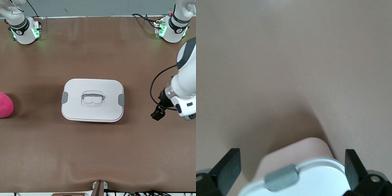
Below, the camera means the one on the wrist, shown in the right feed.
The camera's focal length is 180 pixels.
How wide is the clip @ (280, 178), so I know how far to open the claw? [millimetres] No need to be exact.
The clip @ (280, 178): about 35 mm.

Between the box @ (314, 183) and the clip @ (280, 178), how far is it? [millimetres] No need to be exact.
64 mm

From this vantage point, how far off is the clip @ (280, 178)? [millimetres] No need to be exact.
323 mm or so.

how big is the clip @ (280, 178) lengthwise
[millimetres] No need to be exact.
It's about 68 mm long.

Checking: how far is the box @ (314, 183) from my camera right now? [millimetres] No need to be exact.
Approximately 331 mm.

